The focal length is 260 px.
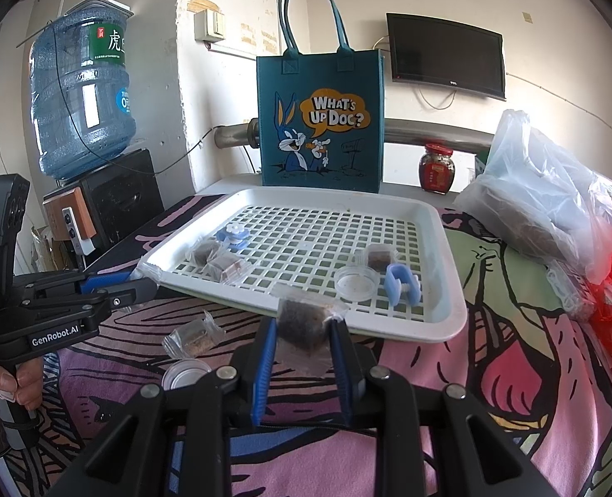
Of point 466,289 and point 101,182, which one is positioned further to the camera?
point 101,182

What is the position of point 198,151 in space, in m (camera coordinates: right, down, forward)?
(-0.263, -0.239, 0.557)

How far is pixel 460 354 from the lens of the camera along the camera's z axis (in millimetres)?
163

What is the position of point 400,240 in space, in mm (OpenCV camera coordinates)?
(116, -11, 298)

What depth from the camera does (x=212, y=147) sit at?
0.60 m

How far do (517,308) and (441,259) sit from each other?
0.10m

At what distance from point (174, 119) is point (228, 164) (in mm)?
225

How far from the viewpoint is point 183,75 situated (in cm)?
43.8

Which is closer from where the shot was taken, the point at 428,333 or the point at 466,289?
the point at 428,333

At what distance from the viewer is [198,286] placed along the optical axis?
196 mm

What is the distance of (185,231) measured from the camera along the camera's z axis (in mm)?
297

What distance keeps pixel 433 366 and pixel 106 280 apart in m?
0.27

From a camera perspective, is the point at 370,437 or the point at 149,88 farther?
the point at 149,88

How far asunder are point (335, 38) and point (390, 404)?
1.73 meters

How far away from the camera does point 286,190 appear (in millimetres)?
397

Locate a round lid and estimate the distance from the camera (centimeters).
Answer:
(186, 372), 15.9 centimeters

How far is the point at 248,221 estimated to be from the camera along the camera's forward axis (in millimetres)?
360

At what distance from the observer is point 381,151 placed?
17.65 inches
